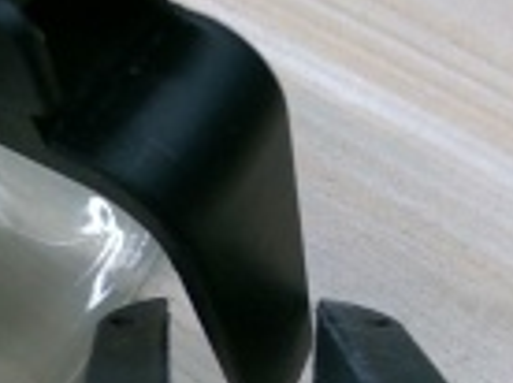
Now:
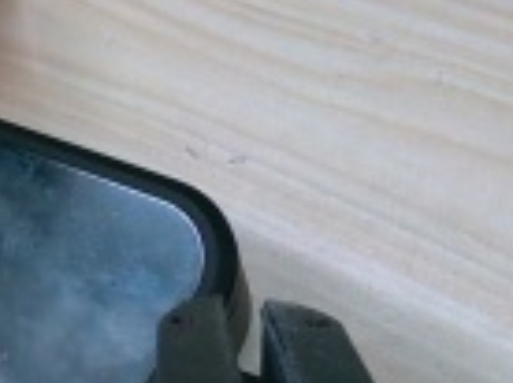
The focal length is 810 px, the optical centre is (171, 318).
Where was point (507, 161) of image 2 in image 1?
out of view
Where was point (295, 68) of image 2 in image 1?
out of view
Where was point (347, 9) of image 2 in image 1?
out of view
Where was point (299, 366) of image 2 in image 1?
on the gripper
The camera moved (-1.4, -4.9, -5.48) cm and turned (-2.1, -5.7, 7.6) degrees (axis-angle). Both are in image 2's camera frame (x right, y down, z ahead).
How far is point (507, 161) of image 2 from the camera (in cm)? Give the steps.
In image 1: out of view, so can't triangulate
Depth ≈ 21.5 cm
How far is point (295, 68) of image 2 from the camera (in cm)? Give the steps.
In image 1: out of view, so can't triangulate
Depth ≈ 24.3 cm
